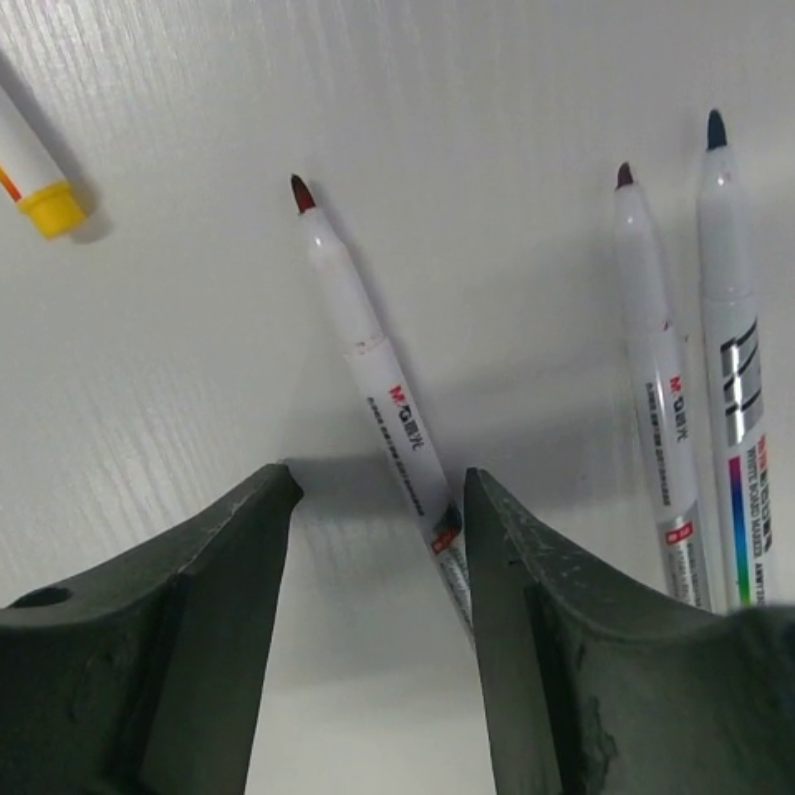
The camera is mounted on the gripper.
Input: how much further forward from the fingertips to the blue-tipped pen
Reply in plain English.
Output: 0.012 meters from the fingertips.
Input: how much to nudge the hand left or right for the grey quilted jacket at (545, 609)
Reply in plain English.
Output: I don't see a grey quilted jacket.
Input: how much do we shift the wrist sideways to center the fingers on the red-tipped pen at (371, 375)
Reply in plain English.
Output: 0.008 meters left to line up with the red-tipped pen at (371, 375).
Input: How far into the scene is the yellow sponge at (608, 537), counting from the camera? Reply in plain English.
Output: This photo doesn't show any yellow sponge.
